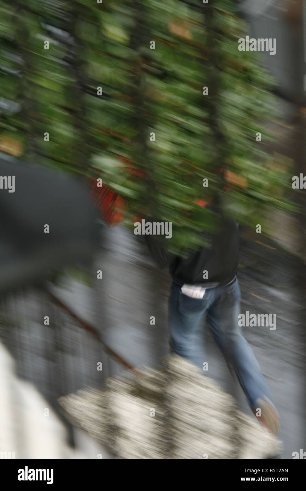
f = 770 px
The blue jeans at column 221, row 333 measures 0.4m across.
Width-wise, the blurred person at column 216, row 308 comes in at 0.5m.
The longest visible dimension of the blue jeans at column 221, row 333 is 1.0m.
